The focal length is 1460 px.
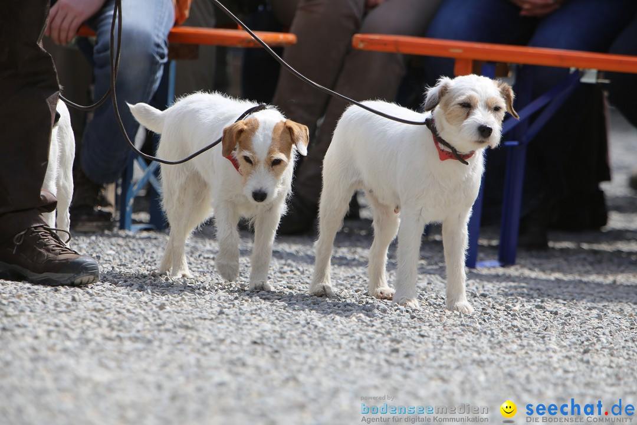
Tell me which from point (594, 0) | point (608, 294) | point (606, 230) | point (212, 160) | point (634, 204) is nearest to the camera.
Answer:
point (212, 160)

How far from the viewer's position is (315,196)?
41.0 ft

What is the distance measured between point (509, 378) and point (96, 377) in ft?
5.37

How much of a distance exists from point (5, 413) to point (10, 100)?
3.14 m

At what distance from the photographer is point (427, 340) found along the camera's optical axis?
242 inches

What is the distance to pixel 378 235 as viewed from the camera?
8.45 m

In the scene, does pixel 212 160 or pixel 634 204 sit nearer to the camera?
pixel 212 160

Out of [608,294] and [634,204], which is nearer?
[608,294]

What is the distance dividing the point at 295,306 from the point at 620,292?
3.61 meters

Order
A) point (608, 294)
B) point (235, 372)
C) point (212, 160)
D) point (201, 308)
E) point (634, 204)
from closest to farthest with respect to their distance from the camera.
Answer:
point (235, 372) → point (201, 308) → point (212, 160) → point (608, 294) → point (634, 204)

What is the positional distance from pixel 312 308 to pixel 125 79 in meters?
3.81

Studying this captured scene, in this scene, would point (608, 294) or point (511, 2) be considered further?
point (511, 2)

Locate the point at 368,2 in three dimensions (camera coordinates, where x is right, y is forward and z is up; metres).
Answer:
(0.44, 12.77, 1.84)

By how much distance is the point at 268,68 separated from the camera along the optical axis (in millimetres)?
15328

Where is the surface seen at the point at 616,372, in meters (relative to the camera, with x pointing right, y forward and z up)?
(1.19, 5.81, -0.64)

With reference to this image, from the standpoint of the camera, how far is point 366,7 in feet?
42.1

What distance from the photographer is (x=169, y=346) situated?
17.1 feet

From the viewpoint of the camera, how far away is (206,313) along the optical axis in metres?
6.27

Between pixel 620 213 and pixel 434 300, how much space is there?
1090 cm

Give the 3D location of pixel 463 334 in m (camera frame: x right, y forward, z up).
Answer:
(0.65, 6.51, -0.54)

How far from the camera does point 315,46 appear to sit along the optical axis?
1212 centimetres

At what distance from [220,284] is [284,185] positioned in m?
0.71

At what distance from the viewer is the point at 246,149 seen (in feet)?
24.3
